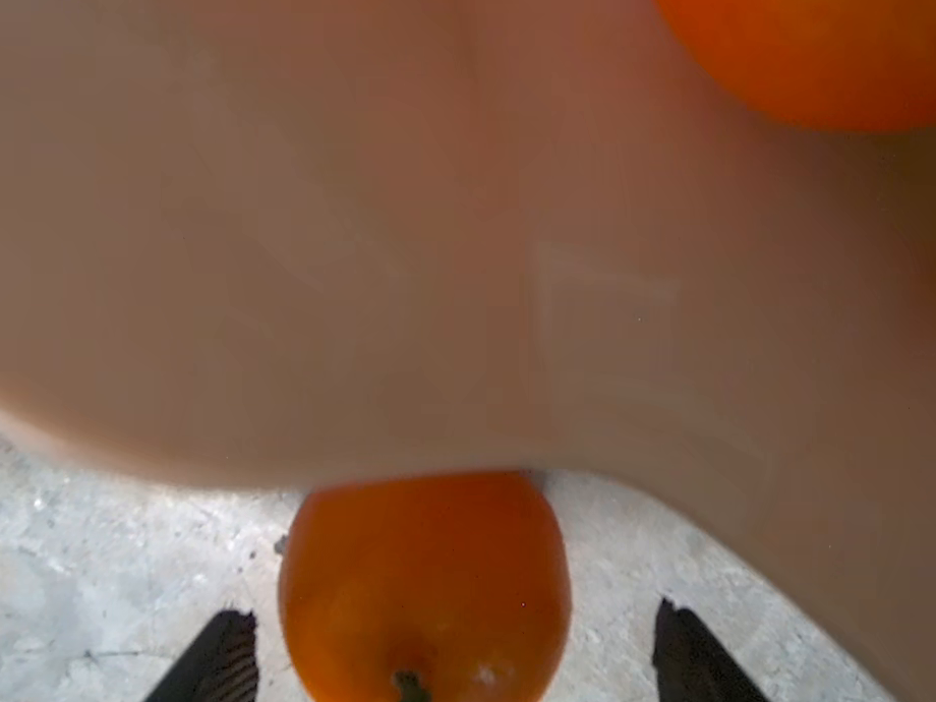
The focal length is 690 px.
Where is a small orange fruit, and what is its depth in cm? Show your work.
Location: (424, 577)
Edge pixels: (283, 632), (569, 599)
Span in the image = √((569 - 283)² + (632 - 599)²) = 288 px
Actual span ≈ 4.1 cm
Distance from the camera = focal length × actual span / span in the image = 690 × 4.1 / 288 = 9.8 cm
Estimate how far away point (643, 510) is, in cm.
11.9
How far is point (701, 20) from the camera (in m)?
0.061
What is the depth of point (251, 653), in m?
0.086
